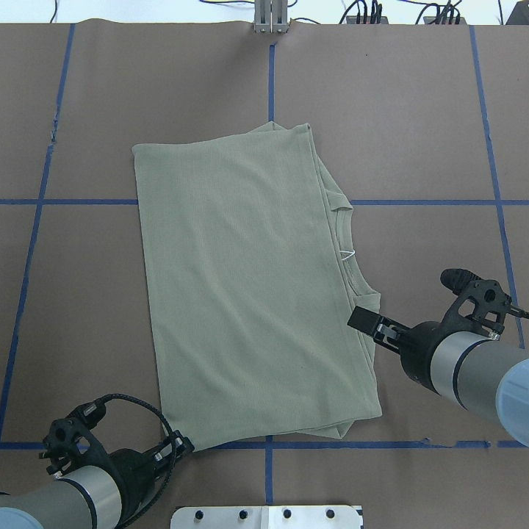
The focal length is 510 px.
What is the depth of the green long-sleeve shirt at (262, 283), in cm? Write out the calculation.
Endpoints: (245, 130), (279, 436)
Physical size ~ 52.8 cm
Size in the image = sqrt((279 - 245)**2 + (436 - 130)**2) = 308 px
Depth = focal length * physical size / size in the image = 510 * 52.8 / 308 = 87.4 cm
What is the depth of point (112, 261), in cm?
85.7
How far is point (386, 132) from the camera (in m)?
0.95
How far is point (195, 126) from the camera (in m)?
0.95
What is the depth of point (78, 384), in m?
0.79
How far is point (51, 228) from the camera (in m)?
0.88
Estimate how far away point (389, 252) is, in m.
0.87
